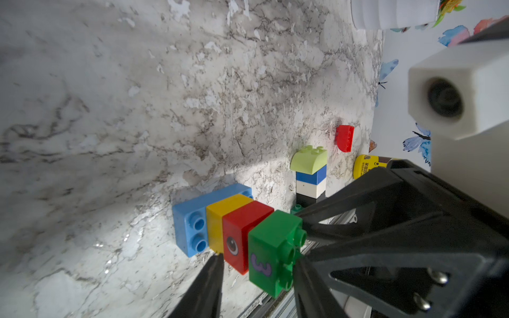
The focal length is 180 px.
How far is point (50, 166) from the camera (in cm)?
8.4
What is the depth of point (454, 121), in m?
0.070
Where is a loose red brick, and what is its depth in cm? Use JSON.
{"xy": [344, 137], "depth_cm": 34.1}
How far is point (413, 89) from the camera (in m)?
0.079
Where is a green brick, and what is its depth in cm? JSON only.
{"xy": [275, 248], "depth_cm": 9.0}
